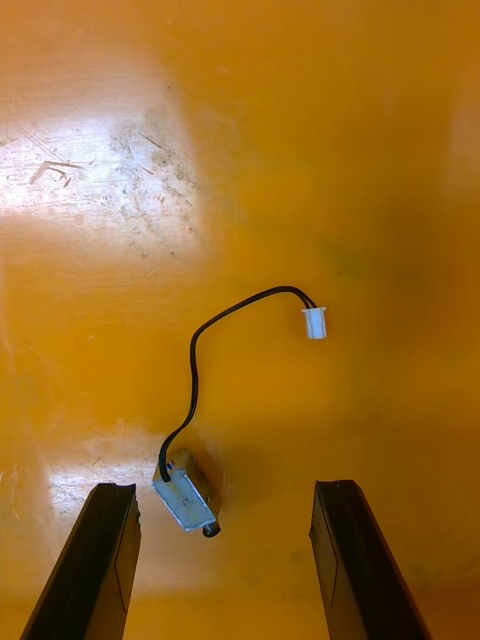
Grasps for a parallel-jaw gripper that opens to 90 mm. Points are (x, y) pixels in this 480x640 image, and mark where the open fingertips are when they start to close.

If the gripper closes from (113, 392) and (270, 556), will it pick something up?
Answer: Yes

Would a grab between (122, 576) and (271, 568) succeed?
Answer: No

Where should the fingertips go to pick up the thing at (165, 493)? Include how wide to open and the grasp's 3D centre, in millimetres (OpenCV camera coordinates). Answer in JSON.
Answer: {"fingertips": [[142, 506], [237, 462]], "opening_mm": 34, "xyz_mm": [-13, 54, 121]}

